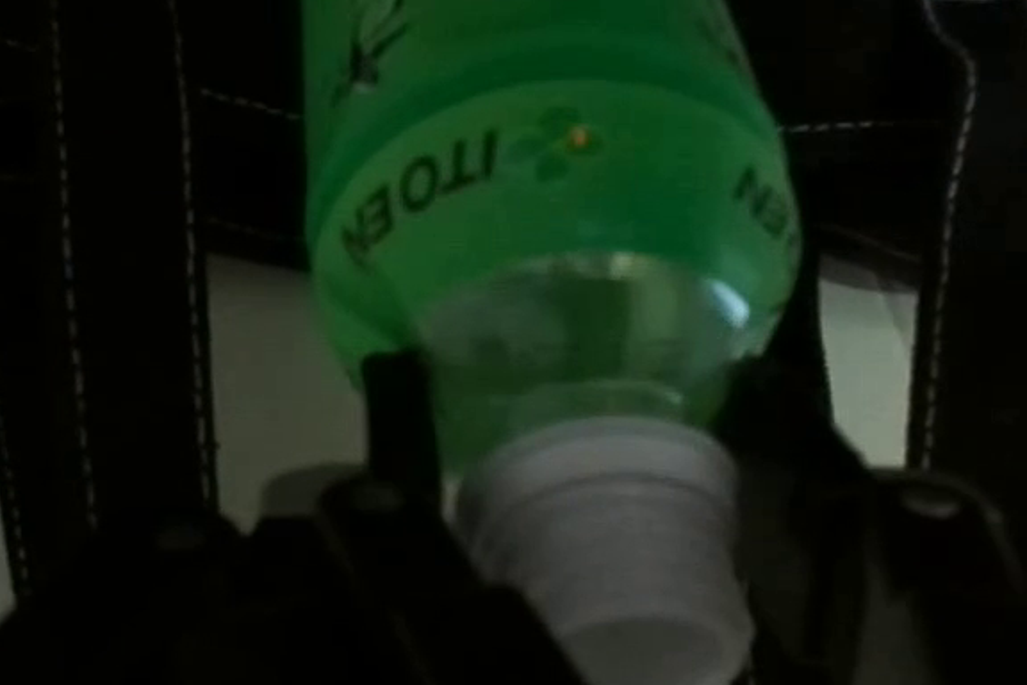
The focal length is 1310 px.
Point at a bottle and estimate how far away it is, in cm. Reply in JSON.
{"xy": [546, 202], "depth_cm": 15.7}
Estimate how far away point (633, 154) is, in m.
0.159
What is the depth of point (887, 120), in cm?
31.2
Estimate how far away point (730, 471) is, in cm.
14.9
